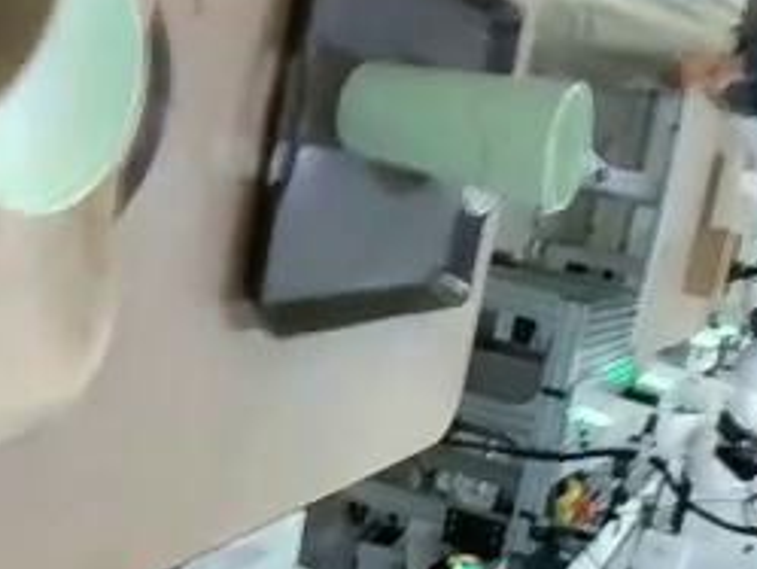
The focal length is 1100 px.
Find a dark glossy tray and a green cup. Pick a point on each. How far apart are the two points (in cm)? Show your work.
Dark glossy tray: pixel (363, 238), depth ≈ 83.8 cm
Green cup: pixel (512, 138), depth ≈ 68.5 cm
Difference in the image plane ≈ 11.2 cm
Depth difference = 83.8 - 68.5 = 15.3 cm
Distance = √(difference in the image plane² + depth difference²) = √(11.2² + 15.3²) = 19.0 cm
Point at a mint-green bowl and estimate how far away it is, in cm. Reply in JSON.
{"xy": [53, 138], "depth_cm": 44.3}
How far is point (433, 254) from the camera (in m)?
0.980
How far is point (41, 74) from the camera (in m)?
0.443
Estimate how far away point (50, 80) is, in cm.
44.4
